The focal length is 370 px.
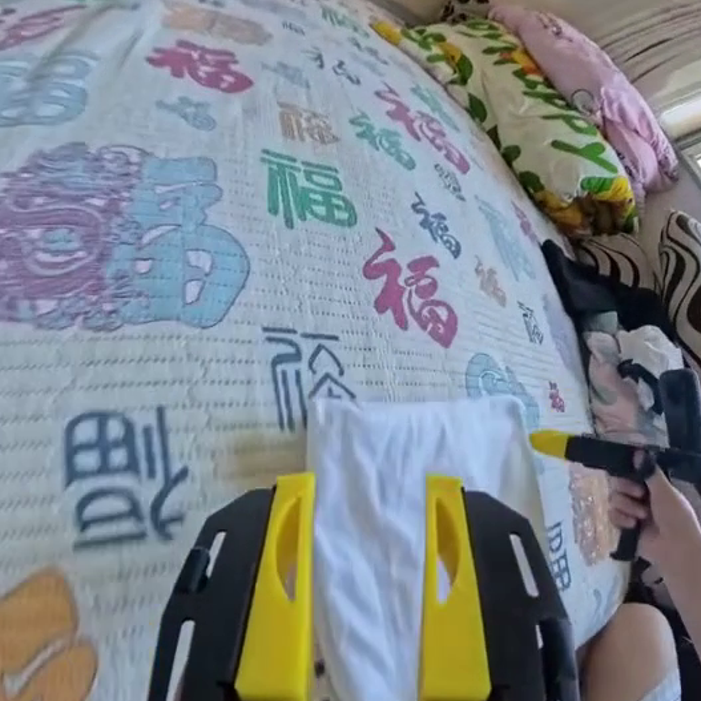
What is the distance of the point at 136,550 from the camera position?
0.156m

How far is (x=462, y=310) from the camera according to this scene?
1.473 ft

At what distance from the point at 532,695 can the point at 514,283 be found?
25.45 inches

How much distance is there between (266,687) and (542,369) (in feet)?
1.939

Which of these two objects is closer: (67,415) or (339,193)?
(67,415)

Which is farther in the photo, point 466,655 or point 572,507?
point 572,507

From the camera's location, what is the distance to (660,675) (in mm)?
281

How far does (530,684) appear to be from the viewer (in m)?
0.043

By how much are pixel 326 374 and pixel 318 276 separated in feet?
0.308

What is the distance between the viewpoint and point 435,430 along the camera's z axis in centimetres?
32.0

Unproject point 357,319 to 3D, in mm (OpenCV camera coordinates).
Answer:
(6, -27, 329)

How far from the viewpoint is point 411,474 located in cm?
28.1

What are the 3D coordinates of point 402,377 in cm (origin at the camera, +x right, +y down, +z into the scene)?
(4.6, 2.3, 33.0)

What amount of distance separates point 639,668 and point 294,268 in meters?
0.704

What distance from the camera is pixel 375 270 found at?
0.377m

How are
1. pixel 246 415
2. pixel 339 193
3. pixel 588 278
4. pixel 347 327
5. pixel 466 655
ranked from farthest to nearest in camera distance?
1. pixel 588 278
2. pixel 339 193
3. pixel 347 327
4. pixel 246 415
5. pixel 466 655

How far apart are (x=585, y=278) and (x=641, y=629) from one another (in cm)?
80.4

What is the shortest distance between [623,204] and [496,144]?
0.420 m

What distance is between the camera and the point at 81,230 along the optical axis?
0.223 m

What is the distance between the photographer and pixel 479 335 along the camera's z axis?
0.450 meters

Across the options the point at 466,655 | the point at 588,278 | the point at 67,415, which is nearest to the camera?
the point at 466,655

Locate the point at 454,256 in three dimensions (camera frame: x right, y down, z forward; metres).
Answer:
(0.137, -0.133, 0.503)

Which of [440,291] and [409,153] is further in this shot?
[409,153]
